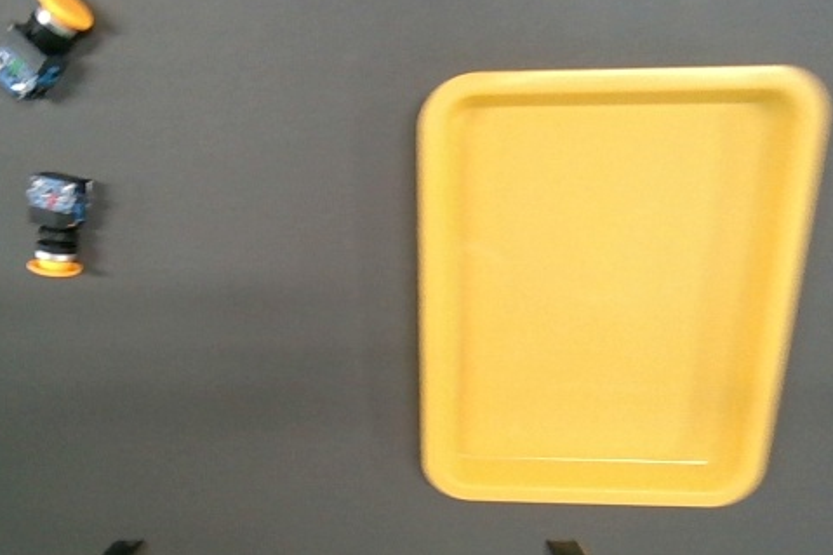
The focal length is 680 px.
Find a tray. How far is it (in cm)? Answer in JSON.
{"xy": [614, 216], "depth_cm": 49.8}
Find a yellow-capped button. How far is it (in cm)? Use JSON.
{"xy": [58, 2], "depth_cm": 46.4}
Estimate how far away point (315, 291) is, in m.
0.545
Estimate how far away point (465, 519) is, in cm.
60.1
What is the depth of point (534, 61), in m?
0.471
